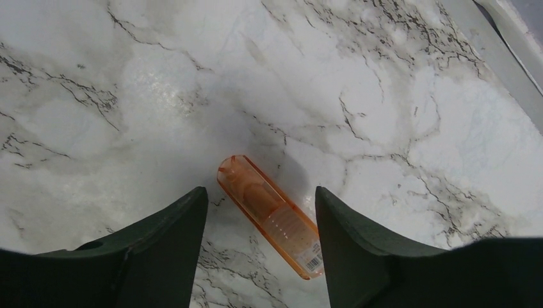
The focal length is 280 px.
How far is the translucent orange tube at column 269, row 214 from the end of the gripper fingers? 0.5in
